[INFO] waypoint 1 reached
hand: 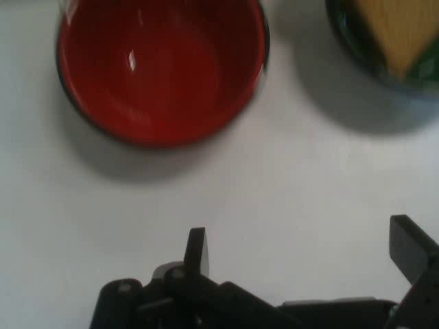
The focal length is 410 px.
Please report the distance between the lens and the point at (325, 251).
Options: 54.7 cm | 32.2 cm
32.2 cm
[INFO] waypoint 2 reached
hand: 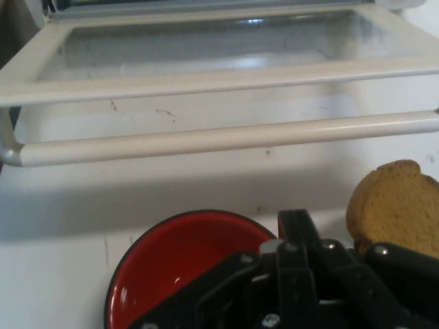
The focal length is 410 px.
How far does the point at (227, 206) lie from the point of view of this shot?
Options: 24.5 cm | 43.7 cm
43.7 cm
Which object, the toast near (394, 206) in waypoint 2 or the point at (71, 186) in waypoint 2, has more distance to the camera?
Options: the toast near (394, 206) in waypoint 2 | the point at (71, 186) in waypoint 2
the point at (71, 186) in waypoint 2
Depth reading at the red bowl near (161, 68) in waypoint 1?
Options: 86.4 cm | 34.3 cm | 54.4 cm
34.3 cm
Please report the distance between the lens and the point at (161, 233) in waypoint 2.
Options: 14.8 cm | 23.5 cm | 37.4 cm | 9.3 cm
37.4 cm
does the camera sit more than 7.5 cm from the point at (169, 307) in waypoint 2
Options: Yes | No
Yes
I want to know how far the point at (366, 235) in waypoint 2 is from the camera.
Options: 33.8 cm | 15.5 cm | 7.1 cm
33.8 cm
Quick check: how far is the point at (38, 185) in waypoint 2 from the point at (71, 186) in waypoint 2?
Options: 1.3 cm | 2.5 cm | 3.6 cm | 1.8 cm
3.6 cm
